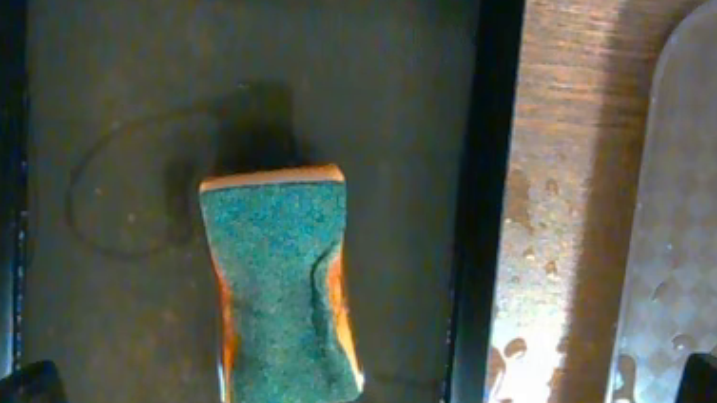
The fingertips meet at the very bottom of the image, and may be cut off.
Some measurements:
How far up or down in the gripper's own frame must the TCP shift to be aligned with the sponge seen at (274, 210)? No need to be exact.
38 mm down.

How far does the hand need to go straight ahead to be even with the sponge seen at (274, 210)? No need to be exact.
124 mm.

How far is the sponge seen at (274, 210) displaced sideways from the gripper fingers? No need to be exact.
36 mm to the left.

